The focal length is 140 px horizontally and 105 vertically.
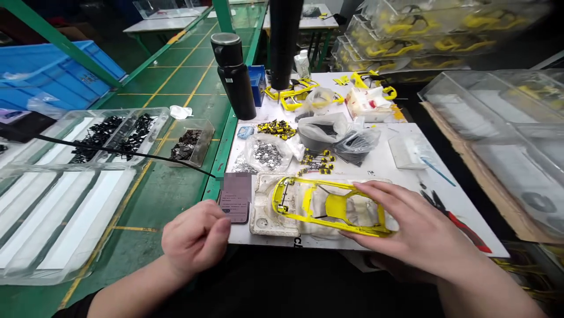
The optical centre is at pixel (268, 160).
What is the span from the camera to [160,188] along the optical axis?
40.4cm

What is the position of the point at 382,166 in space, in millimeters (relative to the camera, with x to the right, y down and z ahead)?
(321, 24, 390)

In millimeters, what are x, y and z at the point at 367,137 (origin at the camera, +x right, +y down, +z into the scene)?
(254, -79, 353)

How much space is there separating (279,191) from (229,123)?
405 millimetres

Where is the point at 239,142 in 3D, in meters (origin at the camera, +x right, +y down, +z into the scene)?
(-0.094, -0.078, 0.454)

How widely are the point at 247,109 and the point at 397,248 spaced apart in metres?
0.55

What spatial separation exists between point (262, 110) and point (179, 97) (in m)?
0.44

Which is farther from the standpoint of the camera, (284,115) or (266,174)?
(284,115)

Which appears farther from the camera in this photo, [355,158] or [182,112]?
[182,112]

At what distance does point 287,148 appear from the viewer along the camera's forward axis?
0.38m

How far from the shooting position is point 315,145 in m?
0.41

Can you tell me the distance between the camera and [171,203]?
378 millimetres

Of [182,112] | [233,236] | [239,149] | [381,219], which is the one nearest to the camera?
[381,219]

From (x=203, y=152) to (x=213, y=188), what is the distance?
0.539ft

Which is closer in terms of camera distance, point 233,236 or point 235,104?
point 233,236

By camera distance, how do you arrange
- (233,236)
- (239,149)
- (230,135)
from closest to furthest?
(233,236) < (239,149) < (230,135)

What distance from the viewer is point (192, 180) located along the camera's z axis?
41.3 centimetres

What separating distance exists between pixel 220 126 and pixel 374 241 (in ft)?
1.89

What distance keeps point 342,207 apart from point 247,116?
1.534ft

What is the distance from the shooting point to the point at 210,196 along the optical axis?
14.49 inches

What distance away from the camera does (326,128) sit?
0.39m

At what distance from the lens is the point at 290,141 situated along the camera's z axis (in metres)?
0.42

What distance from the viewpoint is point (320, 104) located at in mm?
518
